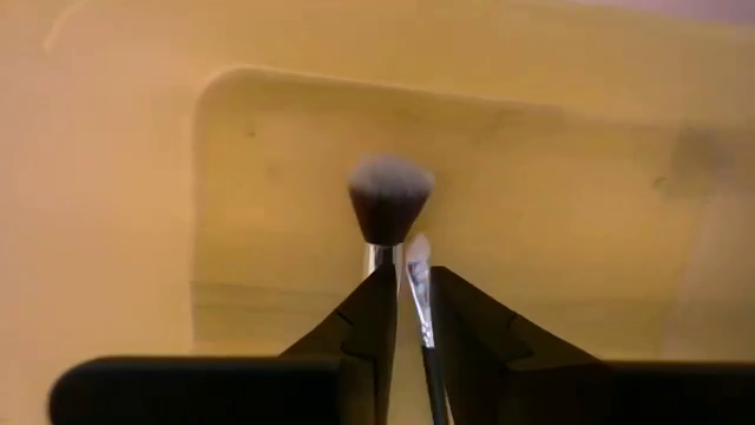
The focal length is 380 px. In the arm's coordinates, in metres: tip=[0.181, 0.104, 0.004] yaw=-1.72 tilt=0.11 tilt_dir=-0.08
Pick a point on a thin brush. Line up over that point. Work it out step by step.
Thin brush: at (420, 283)
Going straight down, the gripper lands at: (411, 260)
Gap right in the picture ≈ 0.003 m
Gap up in the picture ≈ -0.008 m
Picture right, in the arm's axes = (cos(yaw), sin(yaw)) = (cos(-1.72), sin(-1.72)) = (-0.149, -0.989)
Picture up, in the arm's axes = (-sin(yaw), cos(yaw)) = (0.989, -0.149)
Move = gap right × picture right + gap up × picture up = 0.003 × (-0.149, -0.989) + (-0.008) × (0.989, -0.149) = (-0.008, -0.002) m
New position = tip + move = (0.181, 0.104) + (-0.008, -0.002) = (0.173, 0.102) m
Length of the move = √((-0.008)² + (-0.002)²) = 0.008 m
Lined up to begin with (within 0.02 m)? 0.008 < 0.02, so yes
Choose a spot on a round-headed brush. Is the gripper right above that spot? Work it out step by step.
Round-headed brush: at (387, 202)
Going straight down, the gripper lands at: (411, 260)
Gap right in the picture ≈ -0.008 m
Gap up in the picture ≈ 0.020 m
Picture right, in the arm's axes = (cos(yaw), sin(yaw)) = (cos(-1.72), sin(-1.72)) = (-0.149, -0.989)
Picture up, in the arm's axes = (-sin(yaw), cos(yaw)) = (0.989, -0.149)
Move = gap right × picture right + gap up × picture up = -0.008 × (-0.149, -0.989) + 0.020 × (0.989, -0.149) = (0.021, 0.005) m
New position = tip + move = (0.181, 0.104) + (0.021, 0.005) = (0.202, 0.109) m
Length of the move = √(0.021² + 0.005²) = 0.022 m
Lined up (within 0.02 m)? 0.022 ≥ 0.02, so no
